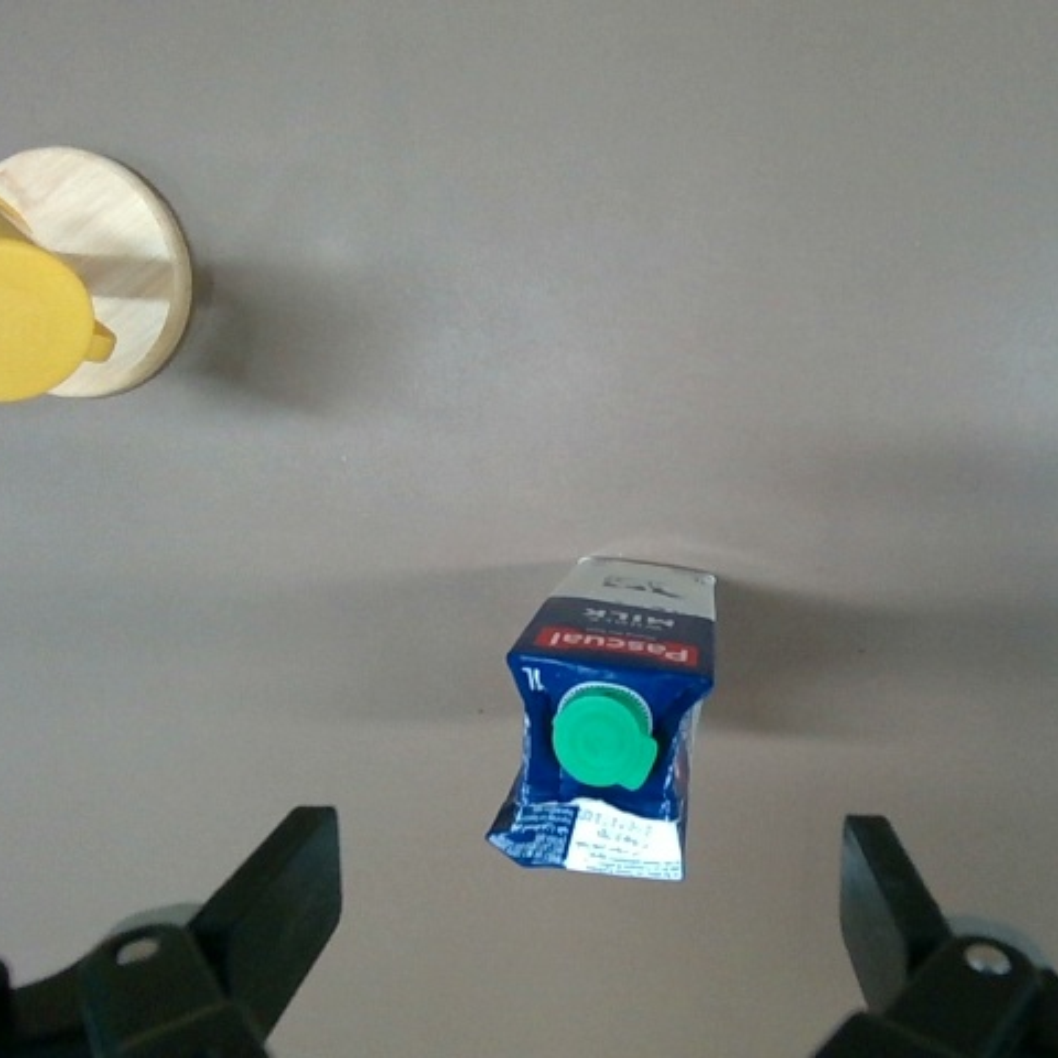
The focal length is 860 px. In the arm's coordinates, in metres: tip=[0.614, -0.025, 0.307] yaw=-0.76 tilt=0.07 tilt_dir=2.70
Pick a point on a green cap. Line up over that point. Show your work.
Green cap: pixel (602, 739)
Going straight down, the gripper lands at: (639, 684)
Gap right in the image ≈ -0.011 m
Gap up in the image ≈ -0.016 m
Image right, in the arm's axes = (cos(yaw), sin(yaw)) = (cos(-0.76), sin(-0.76)) = (0.725, -0.689)
Image up, in the arm's axes = (-sin(yaw), cos(yaw)) = (0.689, 0.725)
Move = gap right * image right + gap up * image up = -0.011 * (0.725, -0.689) + (-0.016) * (0.689, 0.725) = (-0.019, -0.004) m
Goal = tip + move = (0.614, -0.025) + (-0.019, -0.004) = (0.595, -0.029) m
Distance to move = sqrt((-0.019)^2 + (-0.004)^2) = 0.019 m
Lined up before the move (within 0.02 m)? 0.019 < 0.02, so yes
